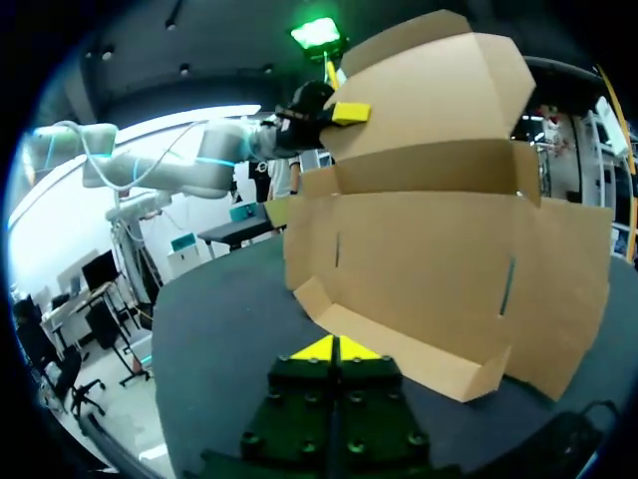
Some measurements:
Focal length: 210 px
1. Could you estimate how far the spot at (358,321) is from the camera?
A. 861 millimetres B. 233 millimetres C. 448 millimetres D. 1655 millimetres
B. 233 millimetres
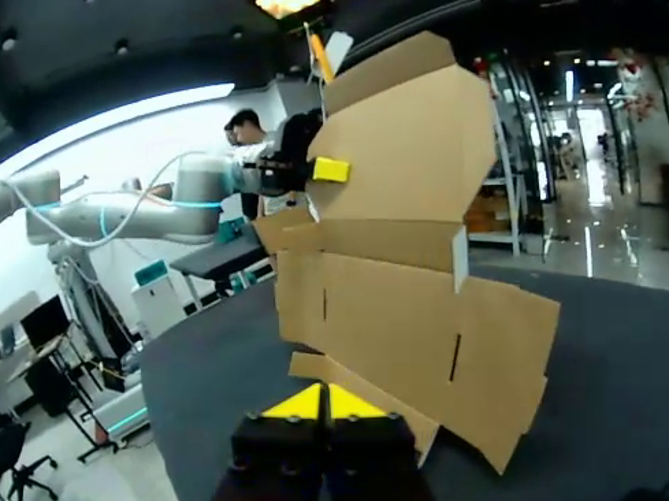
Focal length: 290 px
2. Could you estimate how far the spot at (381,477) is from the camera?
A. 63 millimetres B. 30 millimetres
A. 63 millimetres
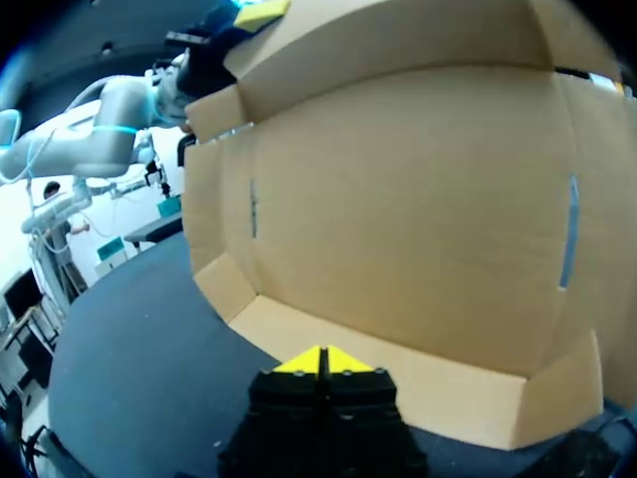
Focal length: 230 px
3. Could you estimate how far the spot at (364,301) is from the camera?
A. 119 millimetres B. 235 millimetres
A. 119 millimetres
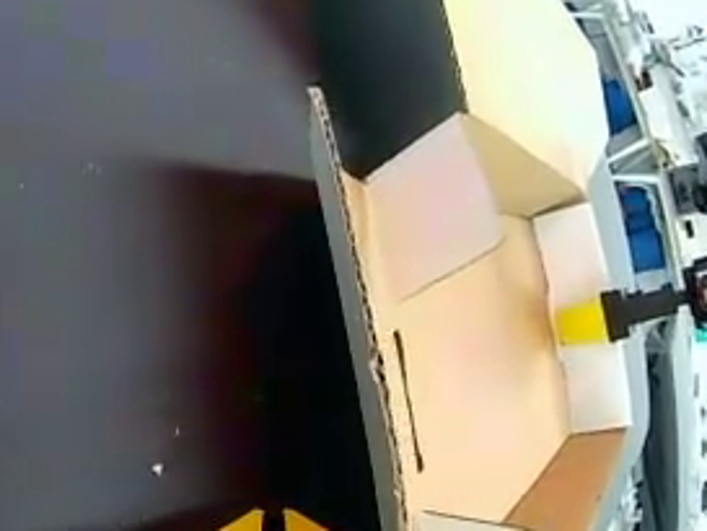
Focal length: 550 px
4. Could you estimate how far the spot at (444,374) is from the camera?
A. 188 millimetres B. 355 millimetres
A. 188 millimetres
